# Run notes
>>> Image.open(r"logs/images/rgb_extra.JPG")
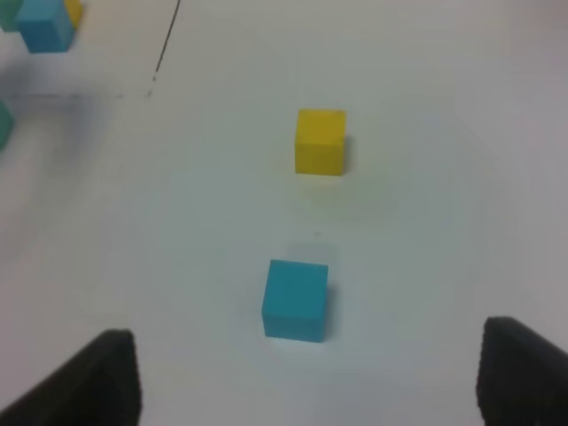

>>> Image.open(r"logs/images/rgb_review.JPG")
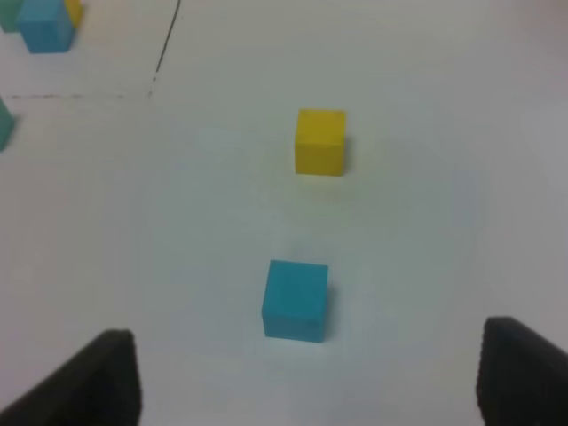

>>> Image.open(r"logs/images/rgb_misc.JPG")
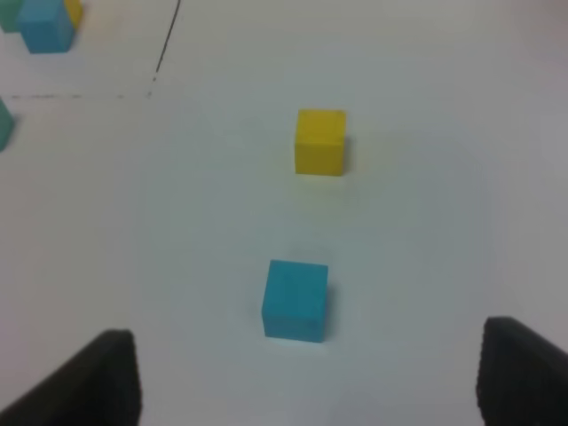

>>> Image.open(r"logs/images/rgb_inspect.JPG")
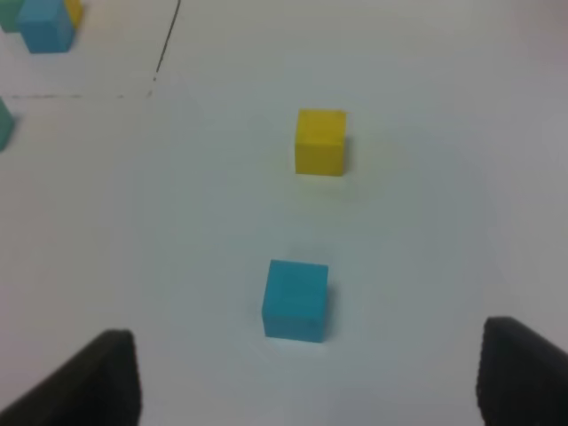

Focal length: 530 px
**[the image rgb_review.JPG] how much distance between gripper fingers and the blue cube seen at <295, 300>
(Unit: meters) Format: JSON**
{"answer_m": 0.222}

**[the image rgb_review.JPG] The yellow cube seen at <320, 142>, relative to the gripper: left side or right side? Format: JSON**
{"answer": "right"}

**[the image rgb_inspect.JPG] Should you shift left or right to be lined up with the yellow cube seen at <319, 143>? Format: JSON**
{"answer": "right"}

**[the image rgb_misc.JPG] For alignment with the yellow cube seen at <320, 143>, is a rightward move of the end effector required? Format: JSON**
{"answer": true}

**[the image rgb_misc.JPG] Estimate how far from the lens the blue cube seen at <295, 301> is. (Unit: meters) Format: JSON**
{"answer_m": 0.341}

